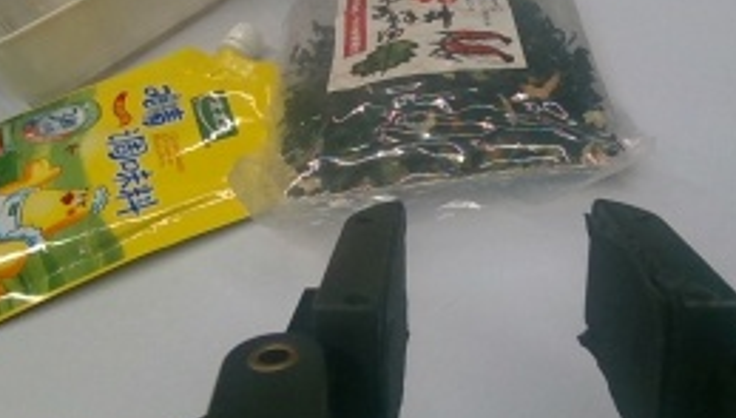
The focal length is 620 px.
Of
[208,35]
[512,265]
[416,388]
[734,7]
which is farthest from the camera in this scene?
[208,35]

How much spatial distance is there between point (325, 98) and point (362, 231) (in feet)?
0.737

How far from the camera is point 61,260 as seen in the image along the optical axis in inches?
12.03

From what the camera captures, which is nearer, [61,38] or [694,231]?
[694,231]

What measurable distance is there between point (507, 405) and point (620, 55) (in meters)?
0.206

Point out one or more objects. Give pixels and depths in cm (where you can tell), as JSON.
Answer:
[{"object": "yellow spouted pouch", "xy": [78, 197], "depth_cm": 32.1}, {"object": "clear seaweed bag", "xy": [447, 63]}]

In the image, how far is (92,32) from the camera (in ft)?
1.300

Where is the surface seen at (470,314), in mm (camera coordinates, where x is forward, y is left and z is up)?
(247, -42, -43)

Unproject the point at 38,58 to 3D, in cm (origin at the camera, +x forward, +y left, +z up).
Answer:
(38.2, 18.9, 8.8)

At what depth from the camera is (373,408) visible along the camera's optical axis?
0.074 meters

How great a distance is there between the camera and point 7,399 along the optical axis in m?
0.277

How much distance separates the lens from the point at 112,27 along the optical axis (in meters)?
0.405

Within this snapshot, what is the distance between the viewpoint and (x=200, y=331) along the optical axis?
10.85 inches

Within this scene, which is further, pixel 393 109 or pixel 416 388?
pixel 393 109

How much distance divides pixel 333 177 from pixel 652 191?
0.143 m

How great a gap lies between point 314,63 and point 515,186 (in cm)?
13.4

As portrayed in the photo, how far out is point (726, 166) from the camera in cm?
26.0

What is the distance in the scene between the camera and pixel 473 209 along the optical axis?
11.05 inches
